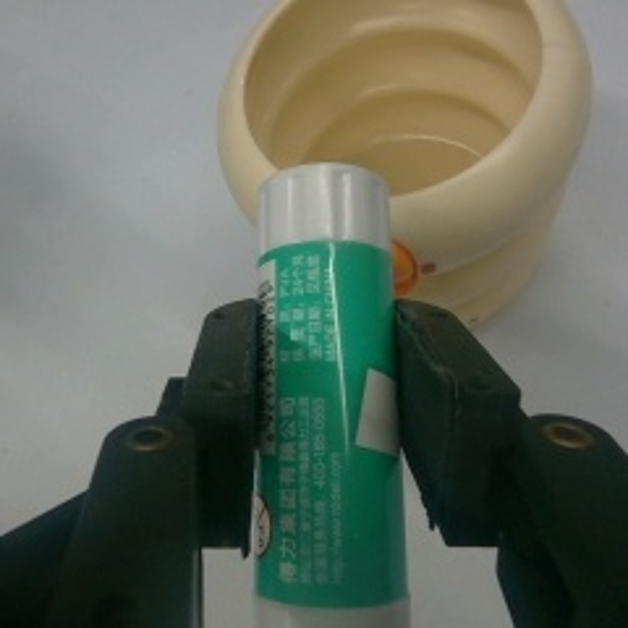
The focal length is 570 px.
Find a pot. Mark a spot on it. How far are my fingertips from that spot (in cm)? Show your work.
Where the fingertips would meet: pixel (321, 346), depth ~ 11.2 cm
Pot: pixel (409, 134), depth ~ 24.3 cm
Ahead = object depth - fingertip depth = 24.3 - 11.2 = 13.1 cm
Right of the fingertips ~ 4.8 cm
Down from the fingertips ~ -8.3 cm
Total distance = sqrt(ahead**2 + right**2 + down**2) = sqrt(13.1**2 + 4.8**2 + (-8.3)**2) = 16.2 cm
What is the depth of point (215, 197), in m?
0.274
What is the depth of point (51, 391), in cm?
27.1
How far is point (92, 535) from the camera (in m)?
0.054
